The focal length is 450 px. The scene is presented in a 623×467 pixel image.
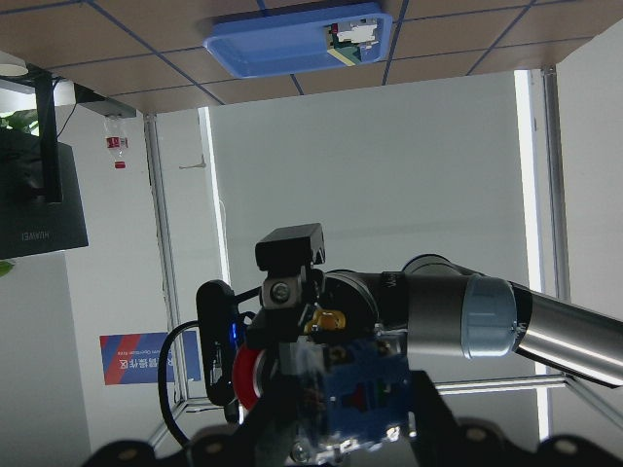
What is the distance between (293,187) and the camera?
2.41 meters

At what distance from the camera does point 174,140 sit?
7.947ft

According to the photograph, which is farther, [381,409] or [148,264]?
[148,264]

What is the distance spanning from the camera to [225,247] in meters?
2.47

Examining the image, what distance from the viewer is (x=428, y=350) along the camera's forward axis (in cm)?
46.2

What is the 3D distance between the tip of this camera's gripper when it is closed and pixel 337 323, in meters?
0.13

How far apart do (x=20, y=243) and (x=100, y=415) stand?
1851 mm

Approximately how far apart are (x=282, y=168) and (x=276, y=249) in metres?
2.20

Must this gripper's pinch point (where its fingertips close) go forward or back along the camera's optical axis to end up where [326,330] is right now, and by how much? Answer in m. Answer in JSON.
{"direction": "forward", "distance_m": 0.115}

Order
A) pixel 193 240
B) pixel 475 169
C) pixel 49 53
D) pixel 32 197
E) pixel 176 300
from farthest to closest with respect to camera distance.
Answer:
pixel 193 240
pixel 475 169
pixel 176 300
pixel 32 197
pixel 49 53

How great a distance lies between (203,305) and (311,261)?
134mm

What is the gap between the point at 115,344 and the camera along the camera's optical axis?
2.49 metres

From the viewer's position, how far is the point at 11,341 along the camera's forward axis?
2.57 meters

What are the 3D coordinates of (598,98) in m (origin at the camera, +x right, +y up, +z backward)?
(1.384, 0.664, -2.186)

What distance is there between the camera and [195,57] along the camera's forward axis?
91.7 centimetres

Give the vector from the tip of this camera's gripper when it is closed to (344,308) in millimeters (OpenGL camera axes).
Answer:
(11, 2, -184)

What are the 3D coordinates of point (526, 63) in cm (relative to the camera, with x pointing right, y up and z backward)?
(57.0, 46.0, -120.8)

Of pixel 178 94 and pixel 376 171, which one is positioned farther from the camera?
pixel 376 171

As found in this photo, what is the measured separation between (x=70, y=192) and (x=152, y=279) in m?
1.23

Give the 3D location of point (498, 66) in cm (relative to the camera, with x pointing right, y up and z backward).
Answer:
(49.8, 45.3, -121.2)

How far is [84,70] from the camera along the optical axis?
0.92 metres

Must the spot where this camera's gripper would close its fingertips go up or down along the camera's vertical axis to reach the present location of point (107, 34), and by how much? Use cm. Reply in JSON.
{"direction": "up", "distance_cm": 39.9}

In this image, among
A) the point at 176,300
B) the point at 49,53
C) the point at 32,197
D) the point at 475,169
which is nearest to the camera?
the point at 49,53

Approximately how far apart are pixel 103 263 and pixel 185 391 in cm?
139.9

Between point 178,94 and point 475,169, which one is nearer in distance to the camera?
point 178,94

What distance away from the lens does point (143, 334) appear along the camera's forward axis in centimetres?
246.7

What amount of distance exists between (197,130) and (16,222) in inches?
57.44
